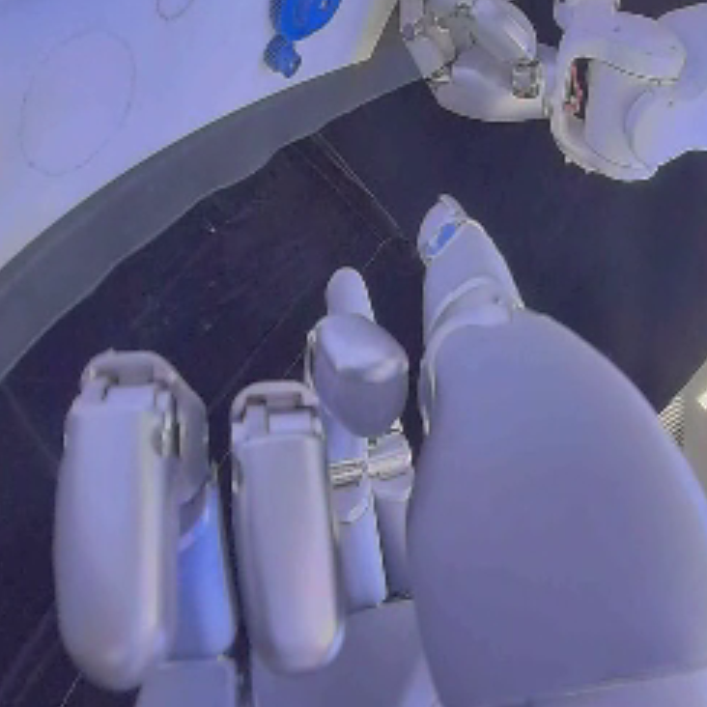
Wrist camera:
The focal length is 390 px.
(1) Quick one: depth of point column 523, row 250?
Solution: 105.2cm
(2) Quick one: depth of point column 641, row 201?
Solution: 85.7cm
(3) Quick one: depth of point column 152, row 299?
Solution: 87.6cm
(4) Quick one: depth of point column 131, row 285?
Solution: 86.6cm
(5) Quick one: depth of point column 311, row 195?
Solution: 105.8cm
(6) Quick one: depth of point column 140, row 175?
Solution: 27.3cm
